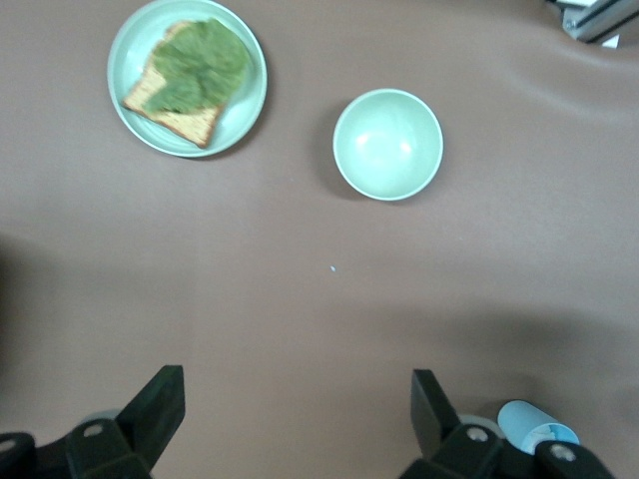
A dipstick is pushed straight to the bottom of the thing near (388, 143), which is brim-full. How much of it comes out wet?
42 mm

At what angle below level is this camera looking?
85 deg

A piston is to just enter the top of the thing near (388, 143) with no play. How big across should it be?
129 mm

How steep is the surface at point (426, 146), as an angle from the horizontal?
57 deg

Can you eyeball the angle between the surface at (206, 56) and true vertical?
85 deg

